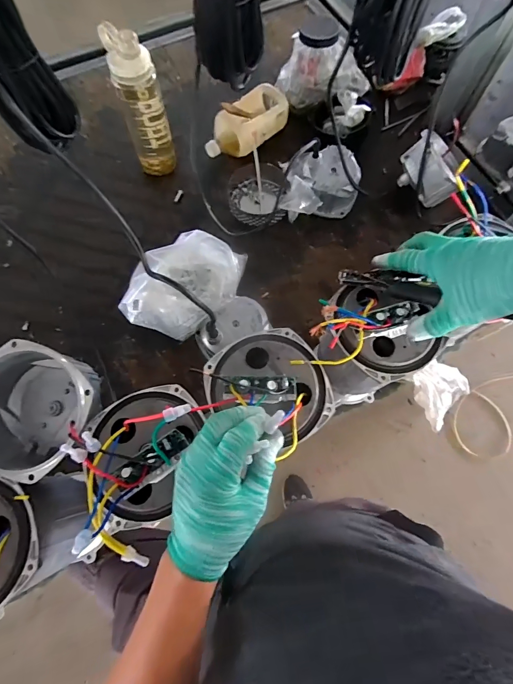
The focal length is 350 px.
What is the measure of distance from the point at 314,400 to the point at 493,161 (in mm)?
783

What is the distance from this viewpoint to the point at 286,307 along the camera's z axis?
0.69 metres

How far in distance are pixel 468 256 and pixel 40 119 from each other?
1.475 feet

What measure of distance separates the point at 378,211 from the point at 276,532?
665 millimetres

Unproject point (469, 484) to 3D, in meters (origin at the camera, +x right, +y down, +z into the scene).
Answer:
(0.829, 0.555, 1.352)

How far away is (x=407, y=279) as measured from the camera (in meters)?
0.42

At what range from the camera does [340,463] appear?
1373 millimetres

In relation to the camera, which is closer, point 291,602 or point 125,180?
point 291,602

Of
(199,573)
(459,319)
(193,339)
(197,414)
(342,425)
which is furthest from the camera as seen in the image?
(342,425)

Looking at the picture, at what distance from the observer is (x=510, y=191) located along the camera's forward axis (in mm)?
723

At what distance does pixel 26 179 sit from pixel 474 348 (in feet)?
5.61

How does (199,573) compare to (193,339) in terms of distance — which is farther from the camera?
(193,339)

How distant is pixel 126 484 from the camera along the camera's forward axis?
0.34m

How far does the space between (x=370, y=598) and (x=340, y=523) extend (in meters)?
0.15

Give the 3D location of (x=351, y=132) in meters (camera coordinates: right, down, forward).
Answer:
(0.201, -0.443, 0.730)

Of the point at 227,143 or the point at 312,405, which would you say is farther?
the point at 227,143

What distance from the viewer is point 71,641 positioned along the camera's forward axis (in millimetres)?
1410

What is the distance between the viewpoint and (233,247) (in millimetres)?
727

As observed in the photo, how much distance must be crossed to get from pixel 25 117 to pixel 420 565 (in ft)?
1.82

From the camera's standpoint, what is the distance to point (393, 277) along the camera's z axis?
0.42 m

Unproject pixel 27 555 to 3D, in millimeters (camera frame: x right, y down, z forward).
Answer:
(-228, 212, 345)

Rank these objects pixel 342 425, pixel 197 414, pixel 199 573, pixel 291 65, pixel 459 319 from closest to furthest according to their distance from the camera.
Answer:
pixel 199 573
pixel 459 319
pixel 197 414
pixel 291 65
pixel 342 425

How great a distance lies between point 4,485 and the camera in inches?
14.17
